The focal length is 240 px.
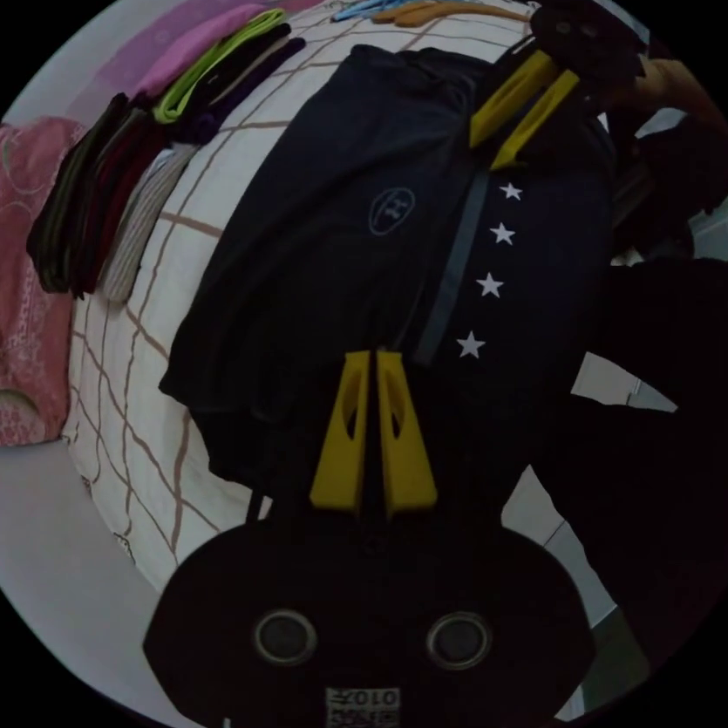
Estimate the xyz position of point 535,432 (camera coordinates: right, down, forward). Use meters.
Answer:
(0.159, 0.065, 0.189)

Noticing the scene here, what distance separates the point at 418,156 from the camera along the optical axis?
197mm

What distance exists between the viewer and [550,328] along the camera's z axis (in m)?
0.17

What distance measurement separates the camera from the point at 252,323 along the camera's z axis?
23.6 centimetres

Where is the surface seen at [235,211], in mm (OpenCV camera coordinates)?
(-161, -190, 246)

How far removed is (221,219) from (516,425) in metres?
0.42

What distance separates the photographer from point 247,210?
24.1cm

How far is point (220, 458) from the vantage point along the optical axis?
0.812 ft

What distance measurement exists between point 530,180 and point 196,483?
562 millimetres

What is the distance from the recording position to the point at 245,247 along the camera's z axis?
0.24 meters

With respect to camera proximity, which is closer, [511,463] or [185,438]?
[511,463]

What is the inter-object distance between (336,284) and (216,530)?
1.239 feet

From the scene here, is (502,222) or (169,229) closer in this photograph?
(502,222)

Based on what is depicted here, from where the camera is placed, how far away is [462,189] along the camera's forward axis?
19.2 centimetres

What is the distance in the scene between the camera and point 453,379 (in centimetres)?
19.3

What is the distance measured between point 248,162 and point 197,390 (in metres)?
0.33

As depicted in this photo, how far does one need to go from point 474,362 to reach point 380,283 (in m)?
0.10

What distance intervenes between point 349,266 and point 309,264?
41mm

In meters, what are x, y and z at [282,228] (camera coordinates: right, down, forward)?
(-0.086, -0.143, 0.228)

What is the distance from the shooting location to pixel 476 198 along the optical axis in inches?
7.43
